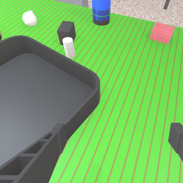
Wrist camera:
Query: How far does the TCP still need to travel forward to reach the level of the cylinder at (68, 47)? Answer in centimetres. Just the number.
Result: 25.6
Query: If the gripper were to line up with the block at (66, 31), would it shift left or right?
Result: left
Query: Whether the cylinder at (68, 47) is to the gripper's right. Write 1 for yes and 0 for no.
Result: 0
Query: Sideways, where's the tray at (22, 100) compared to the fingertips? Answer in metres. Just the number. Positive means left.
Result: +0.184
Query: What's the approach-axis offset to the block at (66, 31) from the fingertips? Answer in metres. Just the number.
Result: 0.293
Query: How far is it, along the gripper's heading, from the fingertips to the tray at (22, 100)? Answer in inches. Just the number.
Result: 6.4
